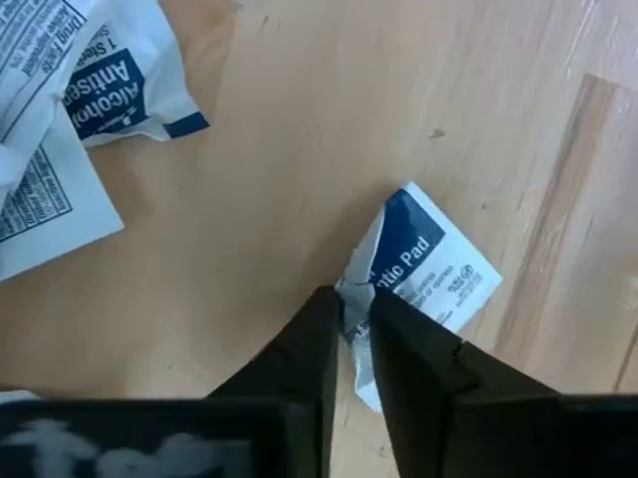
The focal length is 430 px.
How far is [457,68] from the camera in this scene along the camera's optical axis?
0.346ft

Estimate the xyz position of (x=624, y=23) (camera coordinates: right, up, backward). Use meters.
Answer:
(0.079, 0.056, -0.111)

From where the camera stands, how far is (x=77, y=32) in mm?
73

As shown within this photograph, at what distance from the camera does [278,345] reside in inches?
2.92

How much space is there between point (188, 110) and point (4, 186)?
1.40 inches

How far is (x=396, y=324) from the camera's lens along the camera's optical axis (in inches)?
3.35

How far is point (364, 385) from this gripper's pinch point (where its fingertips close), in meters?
0.02

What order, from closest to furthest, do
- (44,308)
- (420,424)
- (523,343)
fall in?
(420,424) < (44,308) < (523,343)

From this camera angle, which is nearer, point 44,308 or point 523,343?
point 44,308

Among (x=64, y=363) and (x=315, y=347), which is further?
(x=64, y=363)

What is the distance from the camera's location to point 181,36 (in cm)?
9.3

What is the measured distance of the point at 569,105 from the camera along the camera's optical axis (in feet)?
0.37

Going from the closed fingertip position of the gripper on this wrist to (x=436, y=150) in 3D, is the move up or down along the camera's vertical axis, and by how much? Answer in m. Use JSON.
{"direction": "up", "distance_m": 0.041}

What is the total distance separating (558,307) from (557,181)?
0.118 ft

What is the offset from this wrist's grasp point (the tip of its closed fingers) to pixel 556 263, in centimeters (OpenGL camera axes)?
(5.5, 1.2, -1.1)

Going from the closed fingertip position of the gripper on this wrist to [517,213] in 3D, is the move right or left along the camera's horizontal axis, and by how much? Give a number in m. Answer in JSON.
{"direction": "right", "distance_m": 0.042}

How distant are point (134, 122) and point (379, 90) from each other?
5.5 centimetres

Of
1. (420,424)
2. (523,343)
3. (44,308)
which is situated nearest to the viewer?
(420,424)

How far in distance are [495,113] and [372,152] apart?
0.03 metres

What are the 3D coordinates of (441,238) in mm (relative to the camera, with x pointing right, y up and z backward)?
(29, 0, -102)

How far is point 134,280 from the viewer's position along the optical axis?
0.331 ft

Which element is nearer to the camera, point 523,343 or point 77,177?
point 77,177

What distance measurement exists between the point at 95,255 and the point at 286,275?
0.04 metres

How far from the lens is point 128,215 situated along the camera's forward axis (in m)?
0.10

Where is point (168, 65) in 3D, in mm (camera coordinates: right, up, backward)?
(-31, 35, -88)

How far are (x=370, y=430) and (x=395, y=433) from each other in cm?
3.5

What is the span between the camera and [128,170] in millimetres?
96
